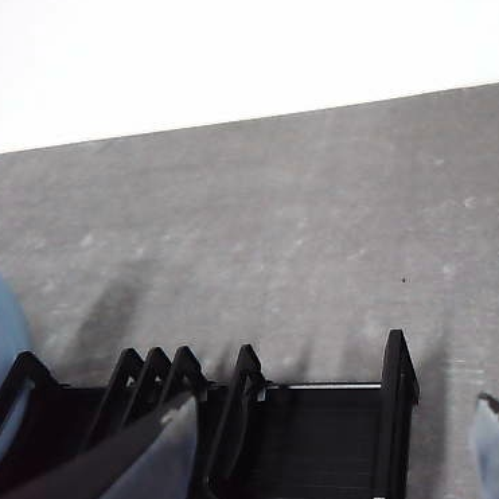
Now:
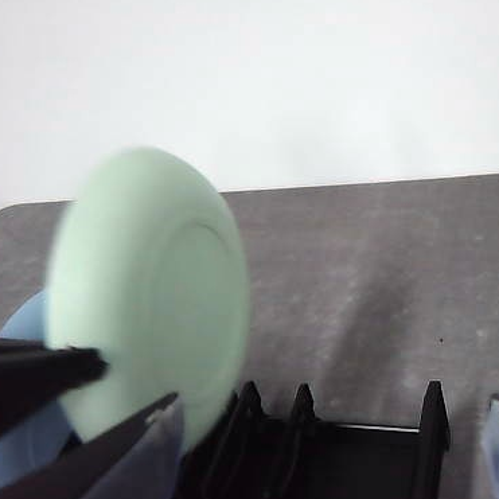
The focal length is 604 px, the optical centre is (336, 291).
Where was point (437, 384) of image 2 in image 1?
[399, 332]
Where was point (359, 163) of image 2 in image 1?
[302, 87]
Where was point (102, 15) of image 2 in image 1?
out of view
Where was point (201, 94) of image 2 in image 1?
[110, 18]
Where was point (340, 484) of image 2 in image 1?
[298, 454]
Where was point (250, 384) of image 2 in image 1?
[184, 349]
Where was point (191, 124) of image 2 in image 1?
[105, 55]
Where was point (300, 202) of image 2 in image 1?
[239, 137]
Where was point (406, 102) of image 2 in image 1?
[348, 11]
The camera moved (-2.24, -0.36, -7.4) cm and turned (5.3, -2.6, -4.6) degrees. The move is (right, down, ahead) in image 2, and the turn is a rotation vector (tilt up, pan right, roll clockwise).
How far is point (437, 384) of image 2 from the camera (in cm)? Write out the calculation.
Same point in image 1: (399, 332)
Lens distortion: small
Without the rotation = (399, 332) rotated by (-5.3, 2.6, 4.6) degrees = (422, 395)
Shift in x = 422 - 437 = -15 px
Pixels from centre = 422 - 336 = 86 px
Depth = (focal length · move right - pixels from centre · move ahead) / shift = (604 · (-2.24) - 86 · (-7.4)) / (-15) = (-1352.96 - (-636.4)) / (-15) = -716.56 / (-15) = 47.8 cm
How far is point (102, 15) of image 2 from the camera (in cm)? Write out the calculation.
Same point in image 1: out of view, so can't triangulate
Depth by eye ≈ 77.1 cm
